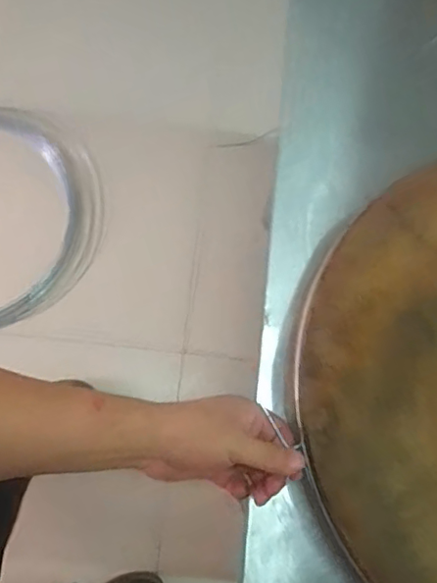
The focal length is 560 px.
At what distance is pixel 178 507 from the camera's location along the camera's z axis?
3.957 ft

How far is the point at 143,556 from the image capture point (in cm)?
120.5

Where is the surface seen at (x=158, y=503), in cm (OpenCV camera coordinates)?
(-13.1, 45.9, 120.4)

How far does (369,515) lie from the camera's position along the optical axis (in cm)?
45.1

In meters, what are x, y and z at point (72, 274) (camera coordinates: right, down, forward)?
(-0.370, -0.043, 1.408)

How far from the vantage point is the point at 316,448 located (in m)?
0.46

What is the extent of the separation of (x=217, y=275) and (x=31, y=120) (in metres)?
0.64

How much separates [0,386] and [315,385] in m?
0.25

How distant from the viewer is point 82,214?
1477 mm

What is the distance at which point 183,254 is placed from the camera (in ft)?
4.84

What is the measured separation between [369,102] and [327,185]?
4.89 inches

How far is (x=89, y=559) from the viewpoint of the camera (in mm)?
1161

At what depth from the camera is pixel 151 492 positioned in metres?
1.21

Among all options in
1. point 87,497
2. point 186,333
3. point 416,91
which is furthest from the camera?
point 186,333

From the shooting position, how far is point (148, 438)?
1.390ft

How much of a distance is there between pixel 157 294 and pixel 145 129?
0.47m

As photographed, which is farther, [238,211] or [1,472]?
[238,211]

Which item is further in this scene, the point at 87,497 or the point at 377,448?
the point at 87,497

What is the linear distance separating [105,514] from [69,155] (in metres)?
0.90

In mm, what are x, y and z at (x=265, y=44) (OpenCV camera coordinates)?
(142, -753, 1722)

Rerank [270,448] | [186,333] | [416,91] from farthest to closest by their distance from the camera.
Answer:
[186,333], [416,91], [270,448]

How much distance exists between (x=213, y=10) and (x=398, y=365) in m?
1.72

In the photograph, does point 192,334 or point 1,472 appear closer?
point 1,472
